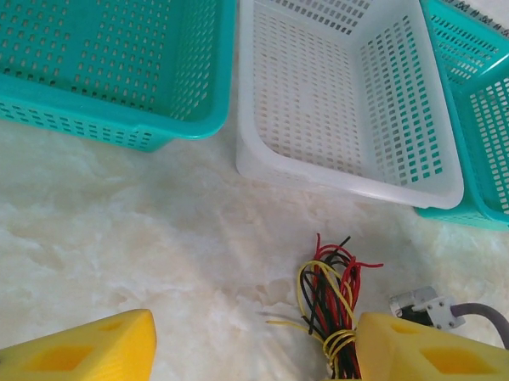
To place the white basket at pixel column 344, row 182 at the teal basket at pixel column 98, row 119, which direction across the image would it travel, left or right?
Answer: left
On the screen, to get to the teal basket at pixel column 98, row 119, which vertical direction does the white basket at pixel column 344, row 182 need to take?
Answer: up
